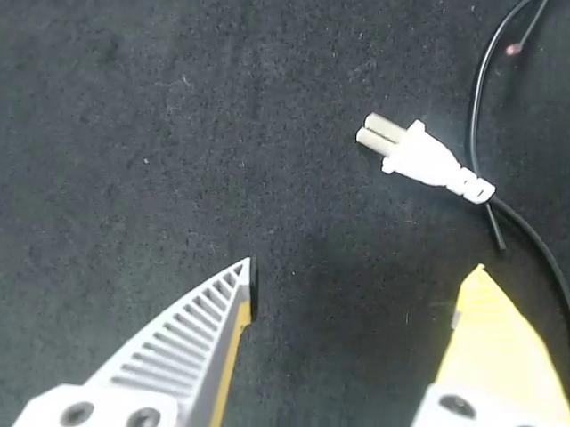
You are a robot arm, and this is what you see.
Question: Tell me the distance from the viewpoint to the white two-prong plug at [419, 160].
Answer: 15.0 centimetres

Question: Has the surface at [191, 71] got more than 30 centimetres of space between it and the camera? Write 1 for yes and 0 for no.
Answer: 0

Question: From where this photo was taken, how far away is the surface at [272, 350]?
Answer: 15.6 centimetres

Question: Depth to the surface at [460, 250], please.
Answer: 15.9 centimetres

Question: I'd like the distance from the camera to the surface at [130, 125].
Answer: 16.9 centimetres

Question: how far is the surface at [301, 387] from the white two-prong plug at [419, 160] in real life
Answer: 9.6 centimetres

